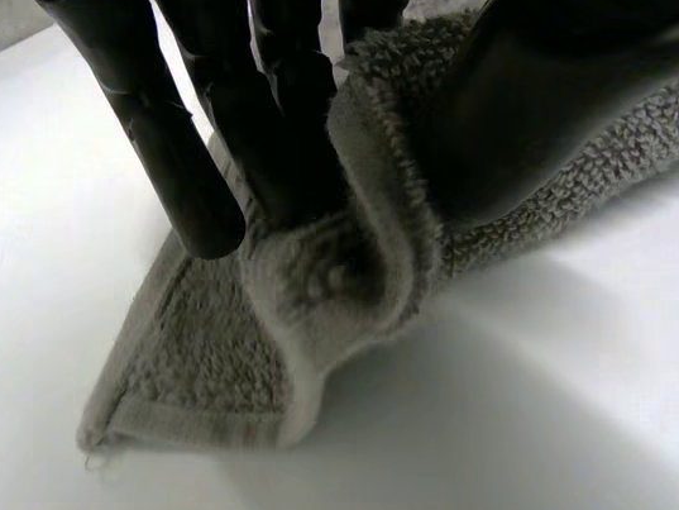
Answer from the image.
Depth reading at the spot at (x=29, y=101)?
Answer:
It's about 35.3 centimeters away.
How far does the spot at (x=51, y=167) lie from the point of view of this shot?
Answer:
Close to 26.9 centimeters.
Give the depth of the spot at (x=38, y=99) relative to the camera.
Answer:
The spot at (x=38, y=99) sits about 35.2 centimeters away.
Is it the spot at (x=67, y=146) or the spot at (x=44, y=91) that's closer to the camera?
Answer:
The spot at (x=67, y=146) sits closer.
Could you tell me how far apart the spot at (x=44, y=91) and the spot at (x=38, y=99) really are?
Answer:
They're about 1.3 centimeters apart.
